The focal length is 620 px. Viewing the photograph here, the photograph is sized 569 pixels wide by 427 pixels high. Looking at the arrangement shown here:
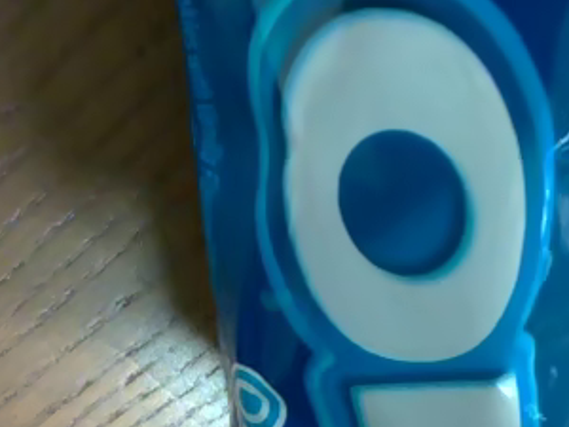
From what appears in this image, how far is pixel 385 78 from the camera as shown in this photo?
0.168 feet

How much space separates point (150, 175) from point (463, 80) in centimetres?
5.1

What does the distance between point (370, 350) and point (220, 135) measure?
0.024 m

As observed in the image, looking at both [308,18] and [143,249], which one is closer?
[308,18]

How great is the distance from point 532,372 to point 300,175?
2.9 cm

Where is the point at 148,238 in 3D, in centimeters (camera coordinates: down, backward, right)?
(0.4, -9.2, -1.9)

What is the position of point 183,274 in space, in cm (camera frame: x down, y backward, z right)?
(0.9, -9.4, -1.5)

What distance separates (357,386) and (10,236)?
59mm

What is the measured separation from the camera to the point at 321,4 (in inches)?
2.01

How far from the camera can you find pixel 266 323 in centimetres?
6.0

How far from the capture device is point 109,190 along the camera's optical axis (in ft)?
0.294

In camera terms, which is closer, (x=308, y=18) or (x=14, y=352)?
(x=308, y=18)

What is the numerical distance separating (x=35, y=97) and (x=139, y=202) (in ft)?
0.060

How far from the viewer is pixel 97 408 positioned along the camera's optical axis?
10.5cm

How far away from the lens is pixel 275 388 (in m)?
0.062

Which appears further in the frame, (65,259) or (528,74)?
(65,259)

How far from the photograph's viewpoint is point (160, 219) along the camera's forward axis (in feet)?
0.298

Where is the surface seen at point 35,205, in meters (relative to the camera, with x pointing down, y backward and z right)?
(-0.001, -0.092, -0.034)

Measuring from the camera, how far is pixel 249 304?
0.061 metres

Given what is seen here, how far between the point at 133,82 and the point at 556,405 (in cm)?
6.4

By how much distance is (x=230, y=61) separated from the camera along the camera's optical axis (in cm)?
5.6
